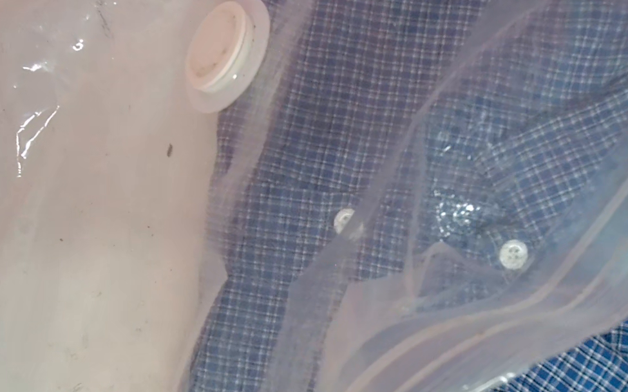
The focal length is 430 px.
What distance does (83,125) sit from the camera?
238mm

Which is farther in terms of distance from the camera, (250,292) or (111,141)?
(111,141)

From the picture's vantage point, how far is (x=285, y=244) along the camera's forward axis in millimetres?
202

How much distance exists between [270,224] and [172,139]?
72mm

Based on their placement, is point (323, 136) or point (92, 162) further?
point (92, 162)

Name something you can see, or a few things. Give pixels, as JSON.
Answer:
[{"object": "clear crinkly plastic vacuum bag", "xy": [568, 169]}]

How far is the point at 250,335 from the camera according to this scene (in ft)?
0.663

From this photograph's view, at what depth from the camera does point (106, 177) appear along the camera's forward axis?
0.233m

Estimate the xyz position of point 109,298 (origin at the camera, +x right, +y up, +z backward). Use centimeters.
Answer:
(-10.8, -5.1, -22.3)

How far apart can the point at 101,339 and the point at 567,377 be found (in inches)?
8.72

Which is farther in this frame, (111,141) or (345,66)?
(111,141)

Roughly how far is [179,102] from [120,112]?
3.3cm

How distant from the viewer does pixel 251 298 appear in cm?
20.5

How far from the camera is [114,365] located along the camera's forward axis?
0.217 metres

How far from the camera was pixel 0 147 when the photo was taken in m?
0.240

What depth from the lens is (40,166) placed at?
0.776 feet

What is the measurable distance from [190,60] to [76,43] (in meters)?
0.067

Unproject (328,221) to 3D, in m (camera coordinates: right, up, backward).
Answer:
(0.007, -0.012, -0.198)
